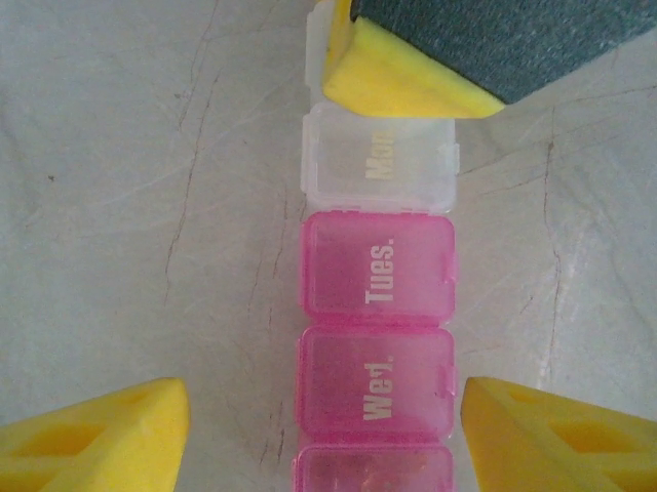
Say the move that gets the fingers lined up with the slim pink pill box at column 322, row 468. -> 0.1 cm left; 1.9 cm down
